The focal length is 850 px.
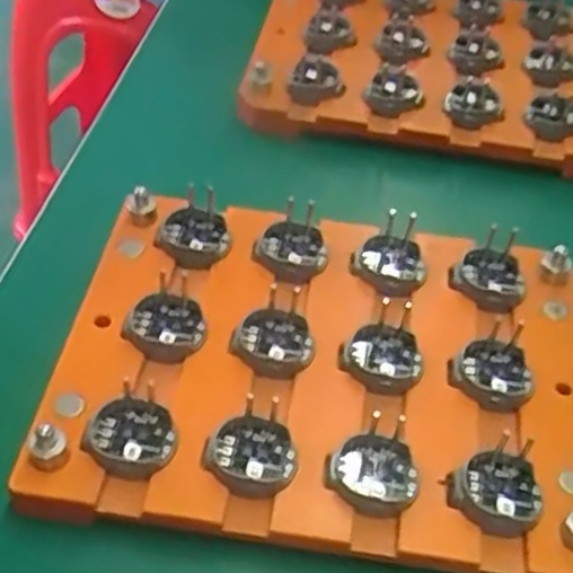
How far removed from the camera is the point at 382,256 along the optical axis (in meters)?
0.349

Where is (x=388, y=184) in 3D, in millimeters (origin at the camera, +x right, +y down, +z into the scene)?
(51, -51, 432)

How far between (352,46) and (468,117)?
0.081m

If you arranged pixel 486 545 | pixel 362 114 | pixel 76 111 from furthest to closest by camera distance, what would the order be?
pixel 76 111 → pixel 362 114 → pixel 486 545

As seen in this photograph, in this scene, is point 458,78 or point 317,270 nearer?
point 317,270

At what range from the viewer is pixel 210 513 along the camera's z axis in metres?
0.260

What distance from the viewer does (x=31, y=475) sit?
0.265 metres

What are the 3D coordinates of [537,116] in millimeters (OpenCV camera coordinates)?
(125, -84, 430)

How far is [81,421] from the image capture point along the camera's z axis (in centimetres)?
28.1

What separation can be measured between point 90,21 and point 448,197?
2.866ft

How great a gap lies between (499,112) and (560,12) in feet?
0.337

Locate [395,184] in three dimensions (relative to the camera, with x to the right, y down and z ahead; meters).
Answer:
(0.055, -0.051, 0.431)

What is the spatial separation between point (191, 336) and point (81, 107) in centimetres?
123.4

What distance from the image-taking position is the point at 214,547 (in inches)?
10.79

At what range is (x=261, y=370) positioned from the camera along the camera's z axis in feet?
0.996

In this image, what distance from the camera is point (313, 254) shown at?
34.8cm

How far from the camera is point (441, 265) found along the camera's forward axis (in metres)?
0.350

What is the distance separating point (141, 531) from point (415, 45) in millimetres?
314

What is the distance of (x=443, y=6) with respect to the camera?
20.00 inches

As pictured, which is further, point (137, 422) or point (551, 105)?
point (551, 105)

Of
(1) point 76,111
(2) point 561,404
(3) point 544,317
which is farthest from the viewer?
(1) point 76,111

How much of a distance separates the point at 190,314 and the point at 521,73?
0.799 feet

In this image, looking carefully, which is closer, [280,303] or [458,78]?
[280,303]
